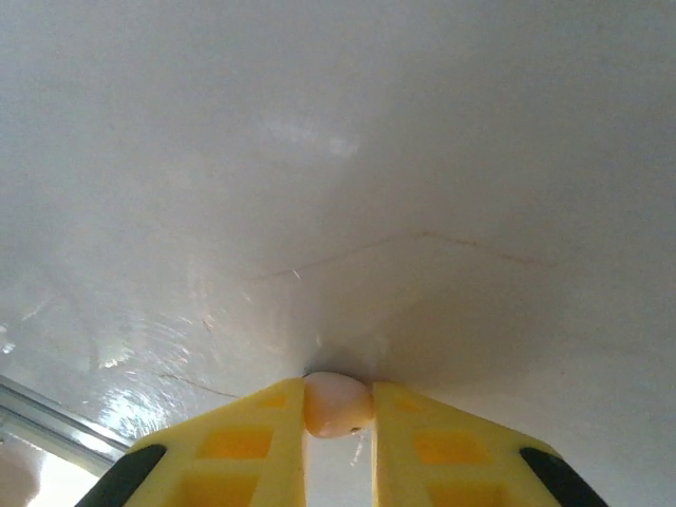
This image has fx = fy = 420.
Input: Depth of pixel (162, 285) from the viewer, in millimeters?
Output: It's 101 mm away.
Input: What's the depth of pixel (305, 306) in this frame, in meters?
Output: About 0.087 m from the camera.
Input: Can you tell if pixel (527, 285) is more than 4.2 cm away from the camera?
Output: yes
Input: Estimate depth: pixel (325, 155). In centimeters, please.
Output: I'd estimate 6.5 cm.
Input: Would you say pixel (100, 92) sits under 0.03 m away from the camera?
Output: no
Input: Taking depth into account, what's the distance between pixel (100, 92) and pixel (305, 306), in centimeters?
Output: Somewhere around 5.5 cm.
